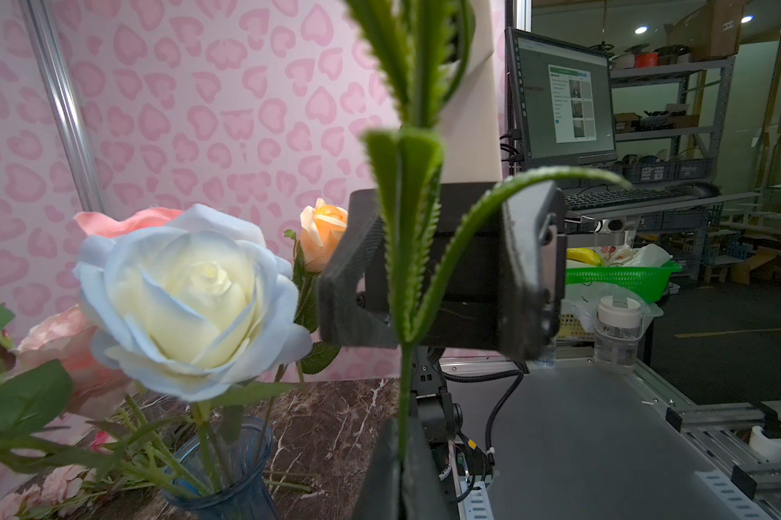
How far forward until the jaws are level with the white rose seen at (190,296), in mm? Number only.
43
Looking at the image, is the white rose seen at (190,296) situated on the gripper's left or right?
left
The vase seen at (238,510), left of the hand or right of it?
left
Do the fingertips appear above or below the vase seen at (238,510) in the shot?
above
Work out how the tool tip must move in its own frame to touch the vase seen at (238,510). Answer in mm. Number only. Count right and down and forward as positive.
[-161, 258, 104]
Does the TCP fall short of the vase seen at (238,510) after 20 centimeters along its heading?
no
